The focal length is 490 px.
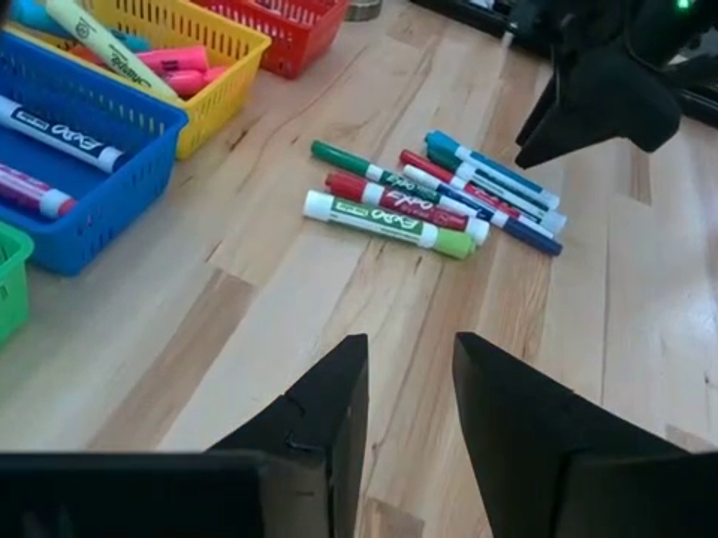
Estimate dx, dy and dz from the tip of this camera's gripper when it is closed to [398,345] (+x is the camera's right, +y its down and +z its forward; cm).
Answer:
(1.1, 2.6, 18.0)

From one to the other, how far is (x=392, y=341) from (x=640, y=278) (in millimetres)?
221

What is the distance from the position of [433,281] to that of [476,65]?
0.321 metres

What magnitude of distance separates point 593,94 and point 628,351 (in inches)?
6.85

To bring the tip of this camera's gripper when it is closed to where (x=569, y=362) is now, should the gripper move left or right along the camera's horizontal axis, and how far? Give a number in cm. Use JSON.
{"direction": "right", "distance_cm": 12.3}

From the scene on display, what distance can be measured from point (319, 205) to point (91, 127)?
0.155m

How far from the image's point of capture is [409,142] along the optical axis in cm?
41.7

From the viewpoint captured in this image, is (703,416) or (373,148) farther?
(373,148)

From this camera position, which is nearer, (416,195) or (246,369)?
(246,369)

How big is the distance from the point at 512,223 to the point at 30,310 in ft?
1.034

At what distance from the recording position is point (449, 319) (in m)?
0.309

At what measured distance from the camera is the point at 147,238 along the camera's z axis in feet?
0.980

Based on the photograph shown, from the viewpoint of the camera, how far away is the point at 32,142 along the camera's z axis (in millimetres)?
321

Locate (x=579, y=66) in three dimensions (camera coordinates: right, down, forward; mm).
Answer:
(122, -112, 265)

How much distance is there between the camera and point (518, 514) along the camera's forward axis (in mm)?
72

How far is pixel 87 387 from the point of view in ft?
0.778

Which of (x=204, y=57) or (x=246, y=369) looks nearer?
(x=246, y=369)

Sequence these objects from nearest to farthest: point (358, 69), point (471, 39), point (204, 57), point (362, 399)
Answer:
point (362, 399)
point (204, 57)
point (358, 69)
point (471, 39)

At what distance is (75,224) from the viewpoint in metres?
0.241

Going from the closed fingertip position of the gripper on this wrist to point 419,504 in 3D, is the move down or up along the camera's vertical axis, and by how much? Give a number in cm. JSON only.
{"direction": "down", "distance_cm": 9.6}

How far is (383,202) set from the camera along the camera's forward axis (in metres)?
0.346

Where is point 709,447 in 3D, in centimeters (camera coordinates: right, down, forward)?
(21.7, 11.1, 29.0)

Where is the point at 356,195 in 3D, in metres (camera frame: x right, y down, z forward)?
(-0.001, -0.053, 0.348)

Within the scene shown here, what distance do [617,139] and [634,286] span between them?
0.208m

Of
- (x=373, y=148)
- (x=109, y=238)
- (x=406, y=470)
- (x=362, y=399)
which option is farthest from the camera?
(x=373, y=148)

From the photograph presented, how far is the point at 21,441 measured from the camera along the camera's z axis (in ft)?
0.713

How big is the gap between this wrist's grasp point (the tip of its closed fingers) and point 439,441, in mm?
169
